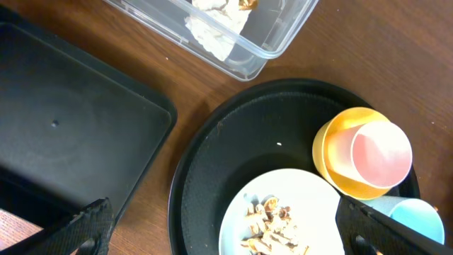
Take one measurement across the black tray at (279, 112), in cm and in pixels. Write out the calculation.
True span ≈ 29.6 cm
Edge pixels: (168, 219), (336, 86)
Apparent span = √((336 - 168)² + (219 - 86)²) = 214 px
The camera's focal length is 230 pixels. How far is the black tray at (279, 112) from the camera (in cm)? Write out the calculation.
Distance = focal length × true span / apparent span = 230 × 29.6 / 214 = 31.8 cm
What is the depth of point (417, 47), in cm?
39.1
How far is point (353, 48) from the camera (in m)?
0.37
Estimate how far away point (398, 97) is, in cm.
37.5
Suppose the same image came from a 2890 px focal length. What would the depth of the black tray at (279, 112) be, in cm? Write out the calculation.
Distance = focal length × true span / apparent span = 2890 × 29.6 / 214 = 399.7 cm
